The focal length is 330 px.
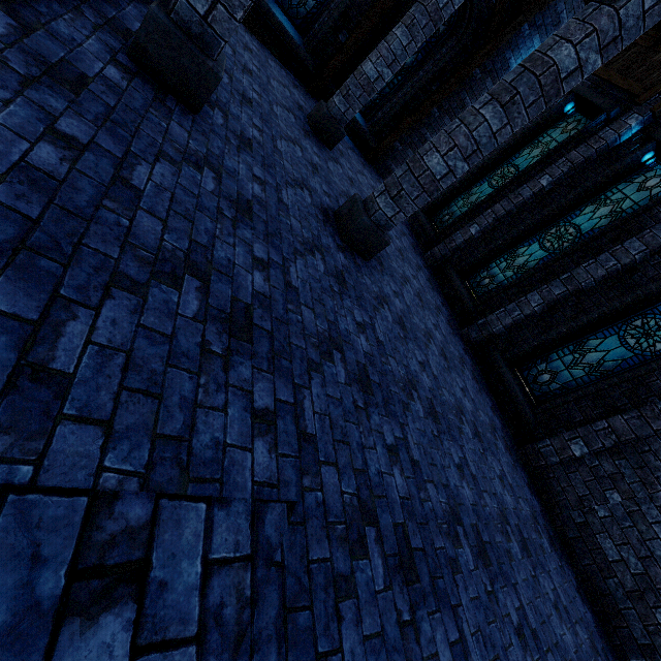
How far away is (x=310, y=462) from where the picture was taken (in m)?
2.21

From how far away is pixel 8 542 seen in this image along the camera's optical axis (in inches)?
41.4

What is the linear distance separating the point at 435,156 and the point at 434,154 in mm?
43

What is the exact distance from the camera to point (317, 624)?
167 cm

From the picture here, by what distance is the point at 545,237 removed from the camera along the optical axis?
8.38 meters

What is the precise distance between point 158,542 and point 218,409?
677mm

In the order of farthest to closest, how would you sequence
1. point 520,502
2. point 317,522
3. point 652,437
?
1. point 652,437
2. point 520,502
3. point 317,522

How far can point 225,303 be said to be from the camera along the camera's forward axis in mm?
2381

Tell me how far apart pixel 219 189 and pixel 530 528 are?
6.07m

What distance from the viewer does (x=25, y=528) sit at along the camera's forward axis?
1.10 metres

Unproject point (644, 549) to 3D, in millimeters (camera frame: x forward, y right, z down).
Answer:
(5039, 4795, 3346)

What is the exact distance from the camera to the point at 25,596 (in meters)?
1.03

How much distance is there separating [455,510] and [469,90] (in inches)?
492

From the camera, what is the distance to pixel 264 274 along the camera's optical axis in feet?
9.74

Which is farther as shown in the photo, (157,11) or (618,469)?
(618,469)

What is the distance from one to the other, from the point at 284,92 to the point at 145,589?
8807mm

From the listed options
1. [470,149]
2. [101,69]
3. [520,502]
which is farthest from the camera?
[520,502]

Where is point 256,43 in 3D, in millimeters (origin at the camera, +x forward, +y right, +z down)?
(7805, -1744, -6768)

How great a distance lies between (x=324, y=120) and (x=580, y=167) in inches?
252

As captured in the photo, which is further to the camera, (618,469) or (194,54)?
(618,469)

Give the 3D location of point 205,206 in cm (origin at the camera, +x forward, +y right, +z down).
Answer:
(281, -107, -106)

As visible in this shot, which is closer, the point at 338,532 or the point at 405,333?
the point at 338,532

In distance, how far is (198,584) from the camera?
1.39 m
